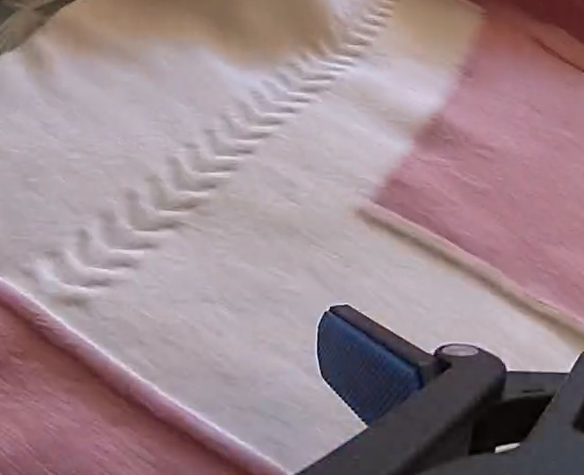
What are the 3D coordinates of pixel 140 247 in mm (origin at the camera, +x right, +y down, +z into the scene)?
(-44, 3, 194)

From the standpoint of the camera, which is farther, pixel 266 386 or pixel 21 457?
pixel 266 386

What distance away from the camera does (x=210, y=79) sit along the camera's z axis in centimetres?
25.7

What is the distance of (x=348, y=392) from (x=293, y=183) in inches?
4.33

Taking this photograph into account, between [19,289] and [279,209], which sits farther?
[279,209]

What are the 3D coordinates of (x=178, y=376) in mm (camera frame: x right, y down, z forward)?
(-28, 36, 168)

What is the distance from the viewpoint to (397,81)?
0.28m

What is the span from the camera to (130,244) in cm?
19.3

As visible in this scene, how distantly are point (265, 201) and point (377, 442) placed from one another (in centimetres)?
14.8

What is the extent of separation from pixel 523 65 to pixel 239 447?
0.830ft

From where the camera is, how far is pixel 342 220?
0.718 ft

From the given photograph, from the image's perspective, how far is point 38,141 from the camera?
0.693 ft

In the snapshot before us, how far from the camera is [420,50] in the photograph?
0.31 m

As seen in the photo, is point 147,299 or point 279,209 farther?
point 279,209

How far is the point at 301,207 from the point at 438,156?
0.07 m

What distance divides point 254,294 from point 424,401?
0.11 m

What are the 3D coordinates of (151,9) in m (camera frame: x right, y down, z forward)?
(-0.059, -0.099, 0.274)

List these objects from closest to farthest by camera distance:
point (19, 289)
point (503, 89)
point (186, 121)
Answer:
point (19, 289) < point (186, 121) < point (503, 89)

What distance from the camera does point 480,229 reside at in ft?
0.76

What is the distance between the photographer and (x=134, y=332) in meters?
0.17

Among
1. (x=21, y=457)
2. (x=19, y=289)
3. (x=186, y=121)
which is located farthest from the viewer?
(x=186, y=121)

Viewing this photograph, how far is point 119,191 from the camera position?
0.676ft

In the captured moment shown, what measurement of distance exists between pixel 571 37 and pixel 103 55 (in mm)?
267
